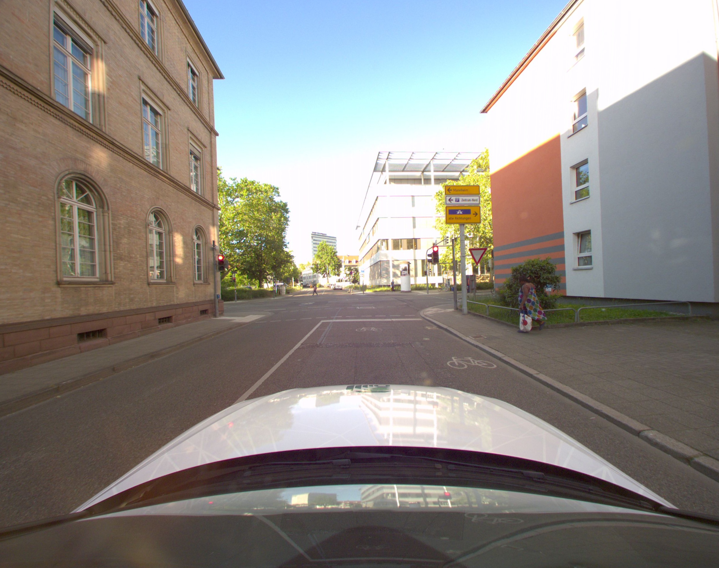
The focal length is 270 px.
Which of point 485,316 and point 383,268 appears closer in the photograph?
point 485,316

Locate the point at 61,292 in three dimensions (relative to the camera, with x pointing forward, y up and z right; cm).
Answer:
(642, -23, -724)

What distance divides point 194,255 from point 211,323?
3.66 m

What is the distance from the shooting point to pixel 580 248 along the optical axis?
11.3 m

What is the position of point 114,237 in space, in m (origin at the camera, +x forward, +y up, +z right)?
(8.05, 1.33, -7.49)

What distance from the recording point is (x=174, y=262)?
36.0 ft

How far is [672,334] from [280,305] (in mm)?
20757

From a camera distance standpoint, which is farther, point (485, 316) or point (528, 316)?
point (485, 316)

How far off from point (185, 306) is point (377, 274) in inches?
1611

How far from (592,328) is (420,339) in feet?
14.6

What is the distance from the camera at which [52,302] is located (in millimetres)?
6186

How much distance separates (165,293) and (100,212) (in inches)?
140

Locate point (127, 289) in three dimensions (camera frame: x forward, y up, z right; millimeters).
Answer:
(8446, -206, -7446)

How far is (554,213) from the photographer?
12297mm

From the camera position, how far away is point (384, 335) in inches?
317

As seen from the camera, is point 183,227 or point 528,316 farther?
point 183,227

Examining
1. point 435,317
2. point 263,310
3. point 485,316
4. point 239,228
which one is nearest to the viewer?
point 485,316

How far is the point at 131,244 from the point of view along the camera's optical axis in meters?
8.70

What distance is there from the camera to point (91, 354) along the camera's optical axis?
258 inches

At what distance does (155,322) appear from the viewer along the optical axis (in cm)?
957

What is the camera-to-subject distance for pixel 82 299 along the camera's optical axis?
274 inches

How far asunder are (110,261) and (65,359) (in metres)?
2.96

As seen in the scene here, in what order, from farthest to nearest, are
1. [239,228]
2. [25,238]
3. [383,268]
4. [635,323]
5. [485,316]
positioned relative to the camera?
1. [383,268]
2. [239,228]
3. [485,316]
4. [635,323]
5. [25,238]
